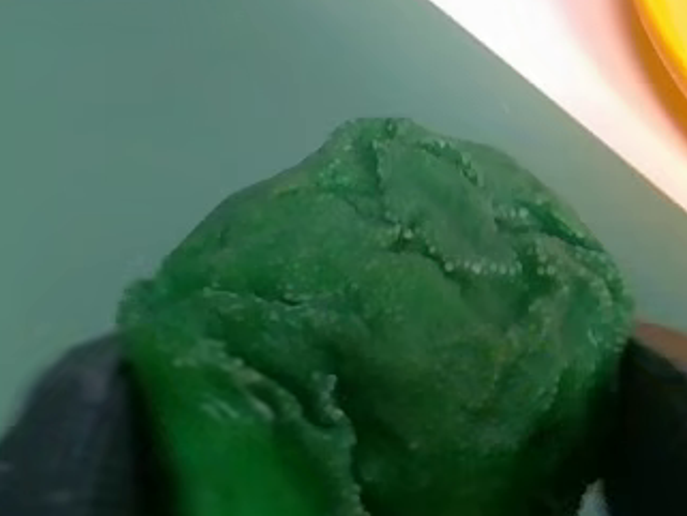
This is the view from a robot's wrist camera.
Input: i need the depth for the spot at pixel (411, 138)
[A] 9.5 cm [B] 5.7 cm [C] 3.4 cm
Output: A
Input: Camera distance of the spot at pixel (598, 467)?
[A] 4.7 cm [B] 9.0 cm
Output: B
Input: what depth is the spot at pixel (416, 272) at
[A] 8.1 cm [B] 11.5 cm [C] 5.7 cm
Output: A
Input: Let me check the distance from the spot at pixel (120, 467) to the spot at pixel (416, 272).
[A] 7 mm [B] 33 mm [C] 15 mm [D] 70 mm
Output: B
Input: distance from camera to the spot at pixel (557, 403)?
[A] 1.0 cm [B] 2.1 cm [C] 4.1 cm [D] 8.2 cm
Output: D
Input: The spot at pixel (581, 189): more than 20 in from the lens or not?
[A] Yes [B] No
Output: B
